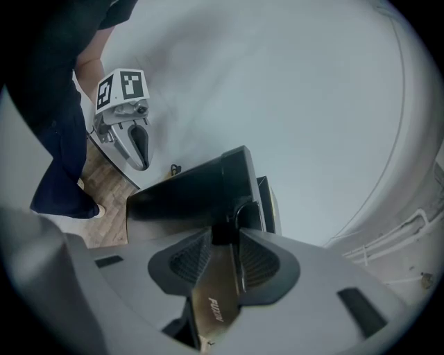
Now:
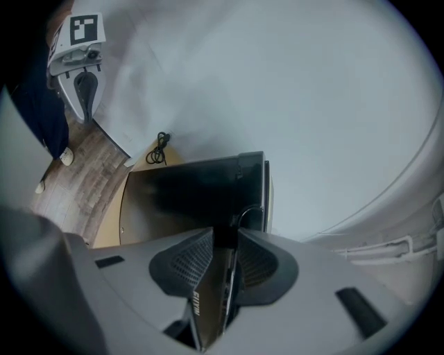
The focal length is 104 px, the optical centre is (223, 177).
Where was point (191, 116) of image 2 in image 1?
[199, 149]
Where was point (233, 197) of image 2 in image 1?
moved
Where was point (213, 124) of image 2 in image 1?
[218, 154]
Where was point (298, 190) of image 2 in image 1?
[300, 199]
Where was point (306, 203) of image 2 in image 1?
[311, 210]
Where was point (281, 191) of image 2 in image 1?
[285, 203]
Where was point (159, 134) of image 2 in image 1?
[172, 166]
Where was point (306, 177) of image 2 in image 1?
[304, 185]
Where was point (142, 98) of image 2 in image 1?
[155, 136]
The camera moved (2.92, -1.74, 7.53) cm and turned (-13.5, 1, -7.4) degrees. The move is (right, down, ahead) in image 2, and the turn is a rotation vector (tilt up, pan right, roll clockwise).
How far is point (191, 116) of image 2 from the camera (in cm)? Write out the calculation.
Same point in image 1: (199, 149)
Lens distortion: too large to triangulate
Depth by eye ≈ 38.1 cm
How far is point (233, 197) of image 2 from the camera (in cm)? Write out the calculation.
Same point in image 1: it moved, so can't triangulate
Depth by eye ≈ 12.0 cm
